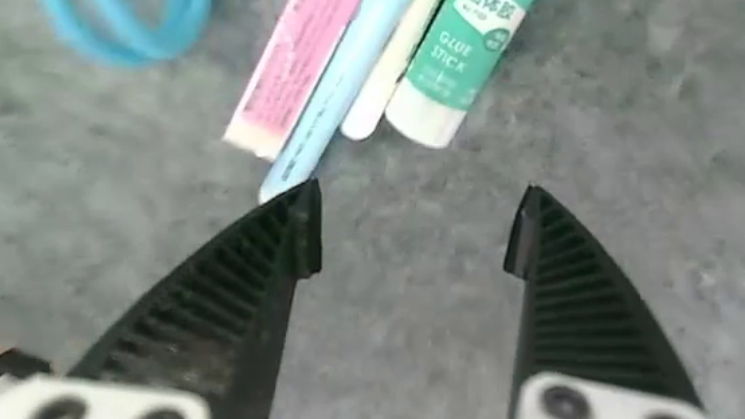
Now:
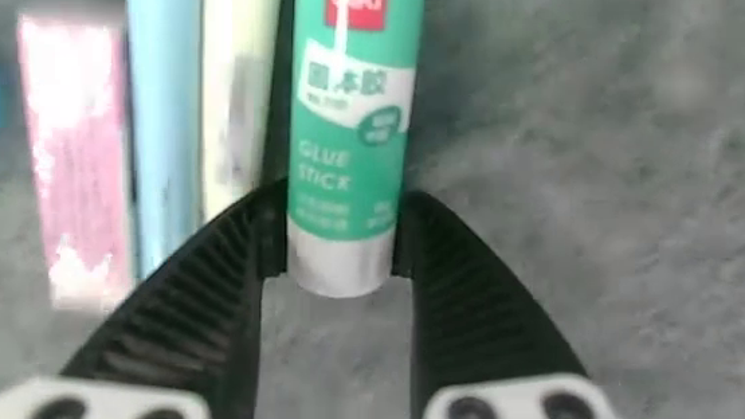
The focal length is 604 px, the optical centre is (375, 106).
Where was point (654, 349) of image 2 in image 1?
[624, 234]
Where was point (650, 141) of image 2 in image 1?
[644, 74]
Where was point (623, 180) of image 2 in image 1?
[623, 100]
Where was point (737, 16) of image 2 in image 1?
out of view
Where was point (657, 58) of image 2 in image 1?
[656, 17]
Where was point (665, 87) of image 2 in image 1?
[658, 37]
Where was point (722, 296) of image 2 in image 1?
[675, 195]
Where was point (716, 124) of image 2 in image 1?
[686, 67]
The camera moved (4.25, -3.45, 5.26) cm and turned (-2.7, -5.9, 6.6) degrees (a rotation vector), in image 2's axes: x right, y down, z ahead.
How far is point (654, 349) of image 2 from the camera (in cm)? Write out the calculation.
Same point in image 1: (624, 234)
Lens distortion: small
With the camera's turn undone = (624, 234) rotated by (2.7, 5.9, -6.6) degrees = (710, 176)
Parallax in y = 176 - 349 = -173 px
Pixels from centre = 176 - 106 = 70 px
Depth = (focal length · move down - pixels from centre · move ahead) / parallax = (604 · (-3.45) - 70 · 5.26) / (-173) = (-2083.8 - 368.2) / (-173) = -2452 / (-173) = 14.2 cm
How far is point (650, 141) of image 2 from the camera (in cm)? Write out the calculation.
Same point in image 1: (644, 74)
Lens distortion: small
With the camera's turn undone = (644, 74) rotated by (2.7, 5.9, -6.6) degrees = (716, 7)
Parallax in y = 7 - 141 = -134 px
Pixels from centre = 7 - 106 = -99 px
Depth = (focal length · move down - pixels from centre · move ahead) / parallax = (604 · (-3.45) - (-99) · 5.26) / (-134) = (-2083.8 - (-520.74)) / (-134) = -1563.06 / (-134) = 11.7 cm
